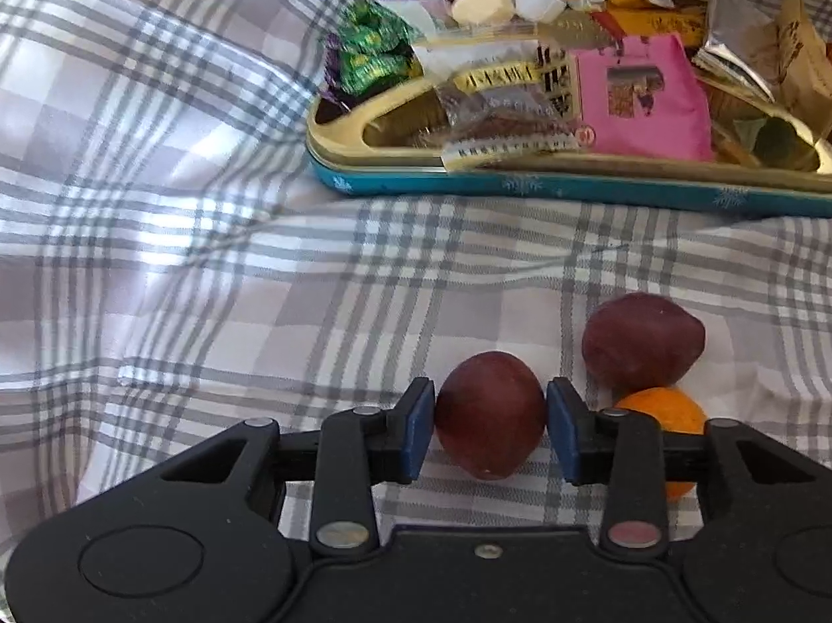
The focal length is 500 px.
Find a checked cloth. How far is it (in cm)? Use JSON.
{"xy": [160, 277], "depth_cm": 21.7}
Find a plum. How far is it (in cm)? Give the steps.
Location: (491, 402)
Edges: (453, 459), (528, 367)
Apparent span = sqrt((528 - 453)^2 + (459 - 367)^2) = 119 px
Real span: about 3.9 cm
Depth = focal length * real span / apparent span = 500 * 3.9 / 119 = 16.4 cm
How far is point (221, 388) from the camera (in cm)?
17.9
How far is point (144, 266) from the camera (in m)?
0.218
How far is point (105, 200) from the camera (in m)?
0.184
